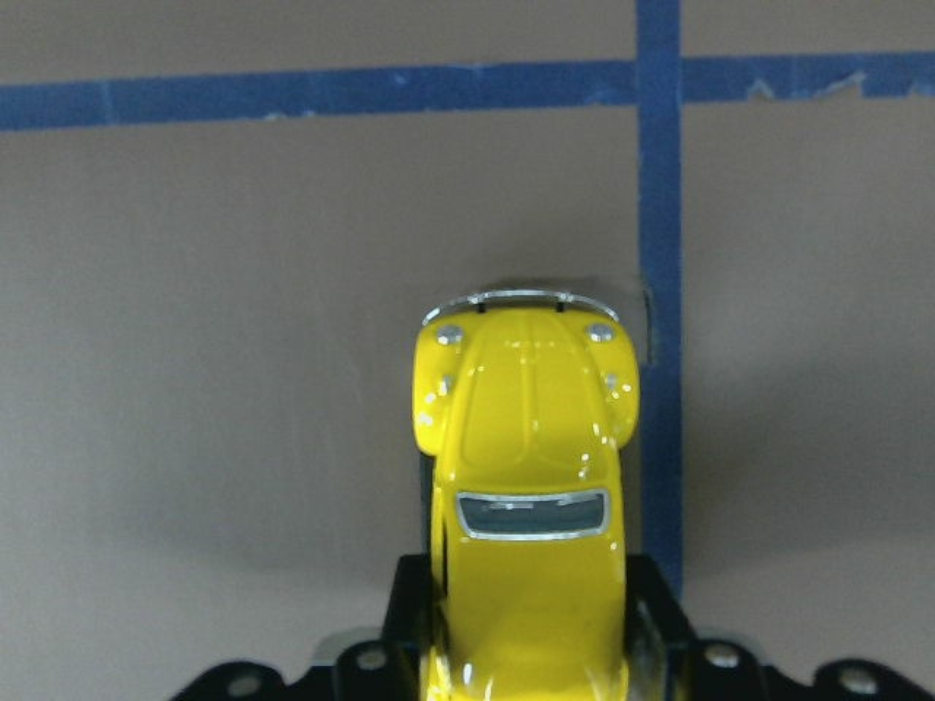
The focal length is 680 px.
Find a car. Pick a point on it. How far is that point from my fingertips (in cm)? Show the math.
Where the fingertips would meet: at (523, 596), depth ≈ 16.0 cm
Car: at (528, 373), depth ≈ 13.2 cm
Forward = object depth − fingertip depth = 13.2 − 16.0 = -2.8 cm
Right of the fingertips ≈ -0.1 cm
Down from the fingertips ≈ -5.4 cm
Straight-line distance = √(forward² + right² + down²) = √((-2.8)² + (-0.1)² + (-5.4)²) = 6.1 cm
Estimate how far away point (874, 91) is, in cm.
15.5
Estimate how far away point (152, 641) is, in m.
0.168
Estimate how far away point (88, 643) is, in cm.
16.8
